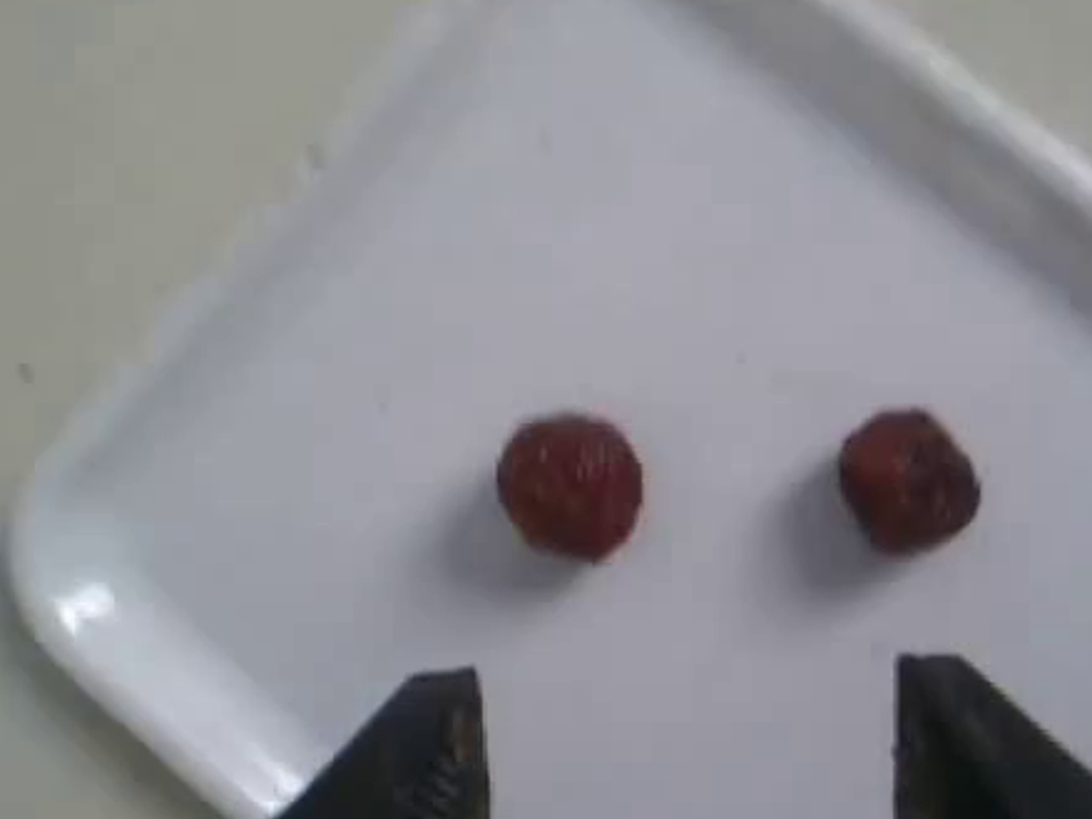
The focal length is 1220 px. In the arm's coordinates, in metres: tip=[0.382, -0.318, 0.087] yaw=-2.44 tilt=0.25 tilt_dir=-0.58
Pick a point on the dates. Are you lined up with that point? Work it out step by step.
Dates: pixel (573, 486)
Going straight down, the gripper lands at: (718, 530)
Offset right in the picture ≈ -0.024 m
Offset up in the picture ≈ 0.011 m
Picture right, in the arm's axes = (cos(yaw), sin(yaw)) = (cos(-2.44), sin(-2.44)) = (-0.764, -0.645)
Picture up, in the arm's axes = (-sin(yaw), cos(yaw)) = (0.645, -0.764)
Move = offset right × picture right + offset up × picture up = -0.024 × (-0.764, -0.645) + 0.011 × (0.645, -0.764) = (0.025, 0.007) m
New position = tip + move = (0.382, -0.318) + (0.025, 0.007) = (0.407, -0.311) m
Distance to move = √(0.025² + 0.007²) = 0.026 m
Lined up (within 0.02 m)? 0.026 ≥ 0.02, so no
